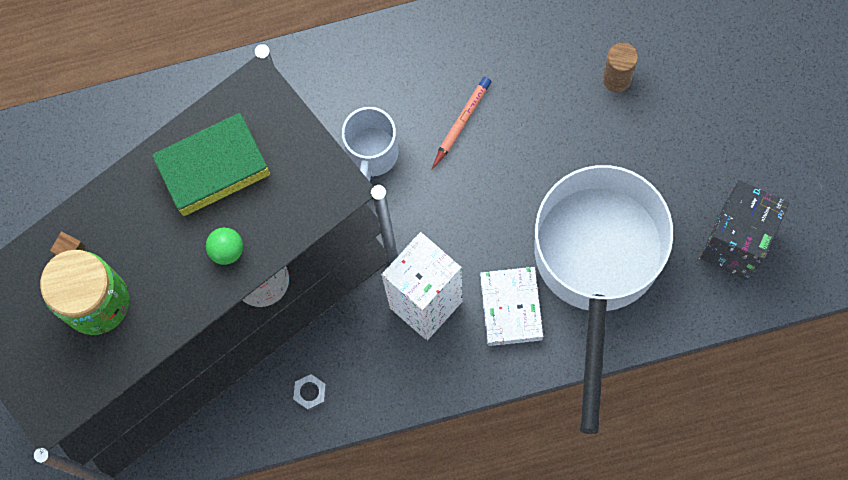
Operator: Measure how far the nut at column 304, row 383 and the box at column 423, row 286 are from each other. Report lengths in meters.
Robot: ~0.26 meters
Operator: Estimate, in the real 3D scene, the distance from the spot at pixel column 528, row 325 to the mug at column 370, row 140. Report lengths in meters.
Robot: ~0.32 meters
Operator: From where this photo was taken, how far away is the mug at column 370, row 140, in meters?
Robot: ~2.17 meters
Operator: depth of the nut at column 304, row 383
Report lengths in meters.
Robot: ~2.09 meters
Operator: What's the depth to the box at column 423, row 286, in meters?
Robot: ~1.91 meters
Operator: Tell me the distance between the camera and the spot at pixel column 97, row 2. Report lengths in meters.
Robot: ~3.16 meters
